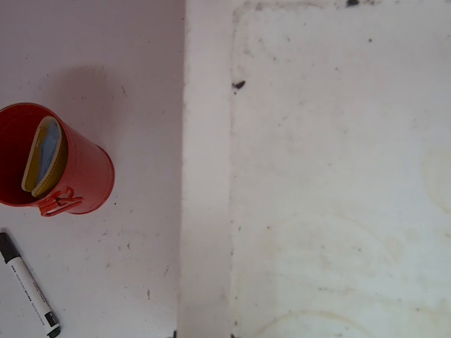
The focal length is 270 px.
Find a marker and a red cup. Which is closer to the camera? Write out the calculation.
Marker: at (7, 247), depth ≈ 36.0 cm
Red cup: at (80, 191), depth ≈ 29.4 cm
Compare the depths: 29.4 < 36.0
Answer: red cup
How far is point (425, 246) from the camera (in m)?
0.11
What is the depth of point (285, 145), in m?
0.11
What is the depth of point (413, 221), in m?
0.11
